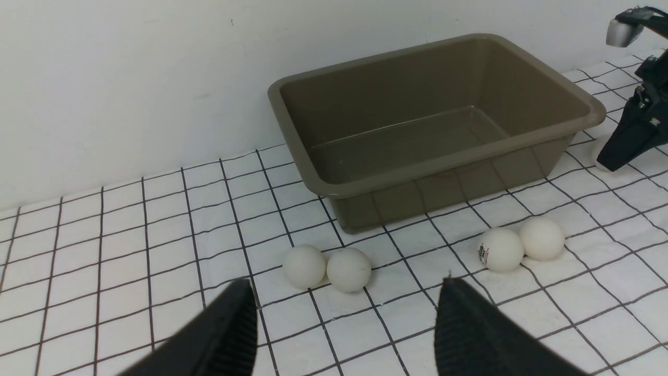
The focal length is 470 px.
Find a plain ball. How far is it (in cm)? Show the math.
Location: (348, 265)
Edge pixels: (337, 252), (361, 289)
Size in pixels = √((361 - 337)² + (289 - 252)²) = 44 px
Physical size ≈ 3.9 cm
Depth = focal length · physical size / size in pixels = 470 · 3.9 / 44 = 41.7 cm
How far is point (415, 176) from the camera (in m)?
0.419
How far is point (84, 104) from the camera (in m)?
0.515
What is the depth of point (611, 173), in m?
0.540
